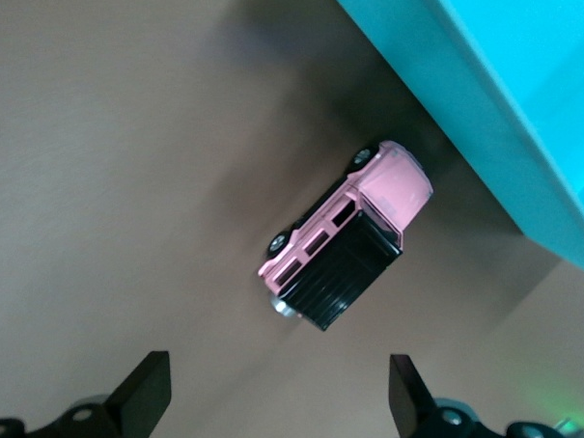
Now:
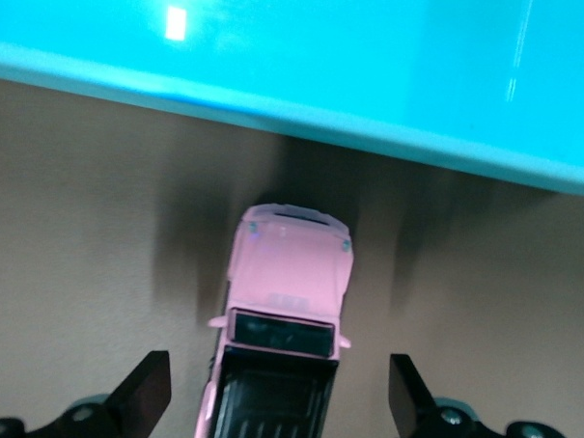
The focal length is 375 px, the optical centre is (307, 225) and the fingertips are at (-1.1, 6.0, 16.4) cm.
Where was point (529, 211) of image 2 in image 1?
[495, 235]
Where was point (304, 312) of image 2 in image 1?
[390, 217]
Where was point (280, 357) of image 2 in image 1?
[376, 234]
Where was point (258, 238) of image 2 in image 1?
[394, 162]
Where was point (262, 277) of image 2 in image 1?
[384, 184]
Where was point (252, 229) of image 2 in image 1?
[394, 154]
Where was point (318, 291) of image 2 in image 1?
[403, 209]
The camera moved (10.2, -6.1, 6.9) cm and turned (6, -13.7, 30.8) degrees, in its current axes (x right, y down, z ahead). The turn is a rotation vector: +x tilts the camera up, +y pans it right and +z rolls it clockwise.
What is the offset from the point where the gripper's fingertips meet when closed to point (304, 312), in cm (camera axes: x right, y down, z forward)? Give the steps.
Match in image 1: (390, 217)
Lens distortion: small
Corrected for the turn = (390, 217) rotated by (-6, 13.7, -30.8) degrees = (479, 186)
Shift in x = 479 − 304 = 175 px
Pixels from centre = 479 − 307 = 172 px
Depth = (focal length × move right − pixels from centre × move ahead) ÷ shift = (375 × 10.2 − 172 × 6.9) ÷ 175 = (3825 − 1186.8) ÷ 175 = 2638.2 ÷ 175 = 15.1 cm
Right of the camera = (x − centre x) × depth ÷ focal length = (304 − 307) × 15.1 ÷ 375 = -0.1 cm
Down from the camera = (y − centre y) × depth ÷ focal length = (312 − 225) × 15.1 ÷ 375 = 3.5 cm
Offset = (right, down, depth) − fingertips = (-0.1, 3.5, 15.1) − (-1.1, 6.0, 16.4) = (1.0, -2.5, -1.3) cm
Would closing now pinch that exact spot? no
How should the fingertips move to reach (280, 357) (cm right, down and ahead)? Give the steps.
Match in image 1: (376, 234)
Lens distortion: small
Corrected for the turn = (376, 234) rotated by (-6, 13.7, -30.8) degrees = (476, 209)
Shift in x = 476 − 280 = 196 px
Pixels from centre = 476 − 307 = 169 px
Depth = (focal length × move right − pixels from centre × move ahead) ÷ shift = (375 × 10.2 − 169 × 6.9) ÷ 196 = (3825 − 1166.1) ÷ 196 = 2658.9 ÷ 196 = 13.6 cm
Right of the camera = (x − centre x) × depth ÷ focal length = (280 − 307) × 13.6 ÷ 375 = -1.0 cm
Down from the camera = (y − centre y) × depth ÷ focal length = (357 − 225) × 13.6 ÷ 375 = 4.8 cm
Offset = (right, down, depth) − fingertips = (-1.0, 4.8, 13.6) − (-1.1, 6.0, 16.4) = (0.1, -1.2, -2.8) cm
Would closing now pinch that exact spot? maybe
